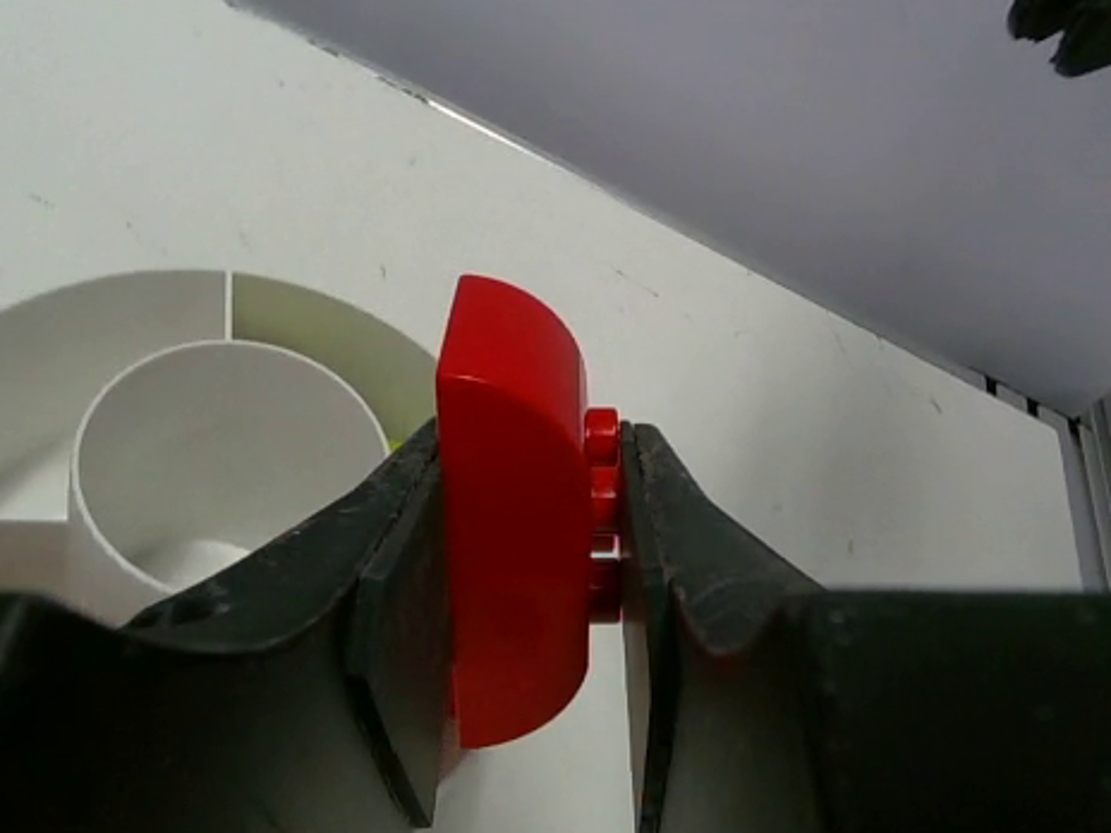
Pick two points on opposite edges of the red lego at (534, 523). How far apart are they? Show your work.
Physical span ≈ 6.6 cm
Edges: (520, 290), (547, 722)
Apparent span = √((547 − 520)² + (722 − 290)²) = 433 px
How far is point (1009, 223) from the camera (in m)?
0.51
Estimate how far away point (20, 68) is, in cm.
39.3
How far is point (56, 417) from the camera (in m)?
0.26
